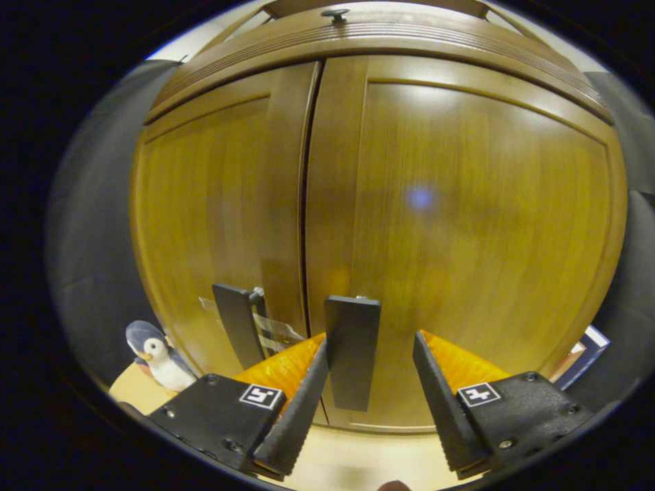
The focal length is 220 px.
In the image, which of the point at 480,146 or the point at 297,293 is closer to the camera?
the point at 480,146

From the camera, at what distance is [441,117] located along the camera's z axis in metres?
0.100

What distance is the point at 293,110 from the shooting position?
0.124 metres

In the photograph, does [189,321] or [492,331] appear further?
[189,321]

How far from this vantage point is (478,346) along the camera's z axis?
131mm

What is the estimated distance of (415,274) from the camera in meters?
0.131

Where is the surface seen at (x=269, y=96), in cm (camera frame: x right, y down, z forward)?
(-5.2, -12.6, 12.5)

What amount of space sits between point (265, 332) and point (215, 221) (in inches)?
4.50

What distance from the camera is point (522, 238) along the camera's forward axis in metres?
0.102

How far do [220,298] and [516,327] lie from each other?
233mm

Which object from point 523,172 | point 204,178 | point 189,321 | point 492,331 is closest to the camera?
point 523,172

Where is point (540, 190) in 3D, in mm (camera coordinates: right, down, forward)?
(139, -45, 90)

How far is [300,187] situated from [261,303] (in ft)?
0.340

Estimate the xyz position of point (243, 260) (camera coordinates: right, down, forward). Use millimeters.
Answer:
(-68, 13, 166)

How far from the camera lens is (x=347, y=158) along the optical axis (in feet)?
0.409

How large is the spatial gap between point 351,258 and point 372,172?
0.064 meters

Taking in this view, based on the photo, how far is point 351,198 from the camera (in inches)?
5.16

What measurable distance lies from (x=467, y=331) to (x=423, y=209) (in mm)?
113

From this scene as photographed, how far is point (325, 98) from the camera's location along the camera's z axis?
11.7 centimetres

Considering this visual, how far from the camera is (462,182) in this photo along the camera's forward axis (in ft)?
0.354

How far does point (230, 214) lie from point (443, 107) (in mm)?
172

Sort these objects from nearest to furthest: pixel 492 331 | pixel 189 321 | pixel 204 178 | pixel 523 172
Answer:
pixel 523 172
pixel 492 331
pixel 204 178
pixel 189 321

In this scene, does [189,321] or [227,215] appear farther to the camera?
[189,321]
